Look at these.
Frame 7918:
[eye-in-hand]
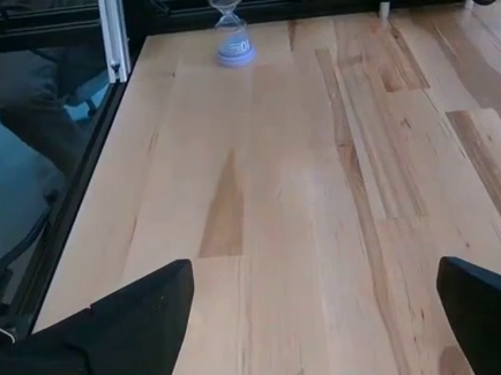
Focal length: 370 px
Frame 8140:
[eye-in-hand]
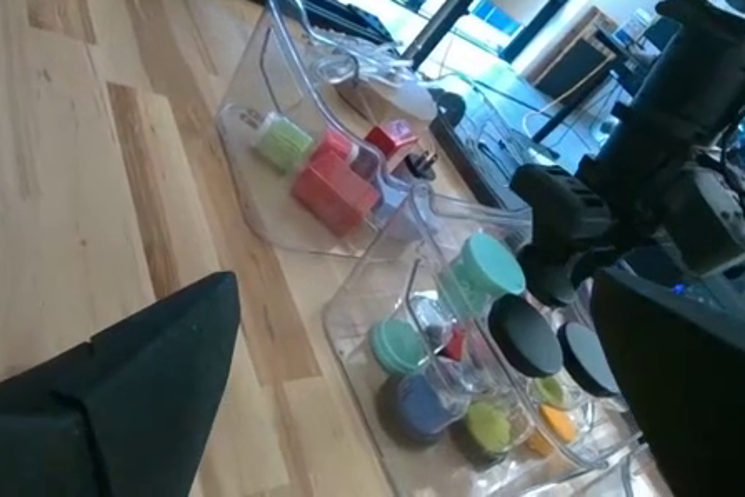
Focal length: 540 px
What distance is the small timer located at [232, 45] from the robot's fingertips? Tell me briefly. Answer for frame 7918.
It's 36.8 centimetres.
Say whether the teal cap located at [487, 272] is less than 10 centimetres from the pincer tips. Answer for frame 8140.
no
